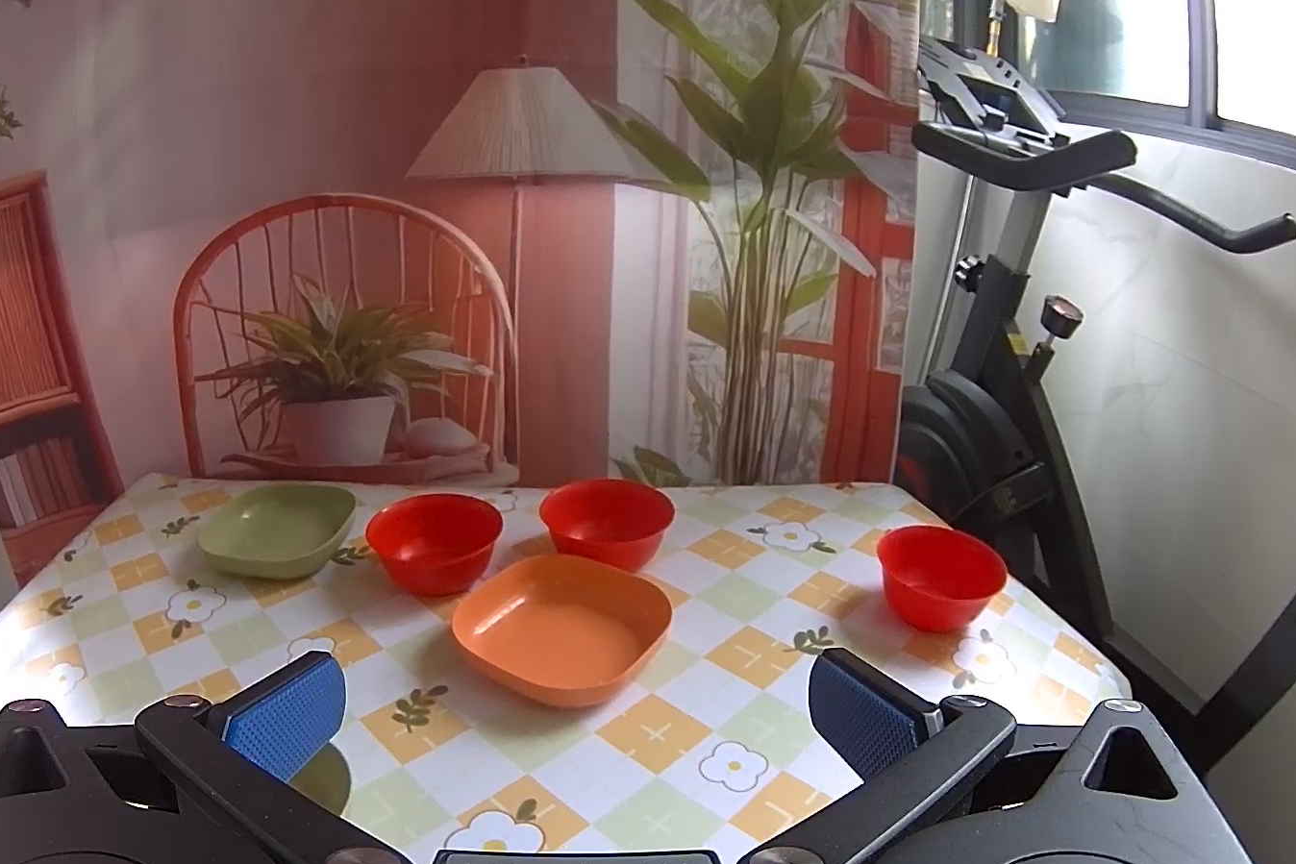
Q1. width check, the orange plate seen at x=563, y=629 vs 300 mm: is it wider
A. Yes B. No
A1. B.

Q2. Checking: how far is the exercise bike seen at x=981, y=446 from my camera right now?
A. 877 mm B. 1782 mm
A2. A.

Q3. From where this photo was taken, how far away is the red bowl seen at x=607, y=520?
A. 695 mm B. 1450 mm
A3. A.

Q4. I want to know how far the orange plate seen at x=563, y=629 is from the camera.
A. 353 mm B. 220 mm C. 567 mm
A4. C.

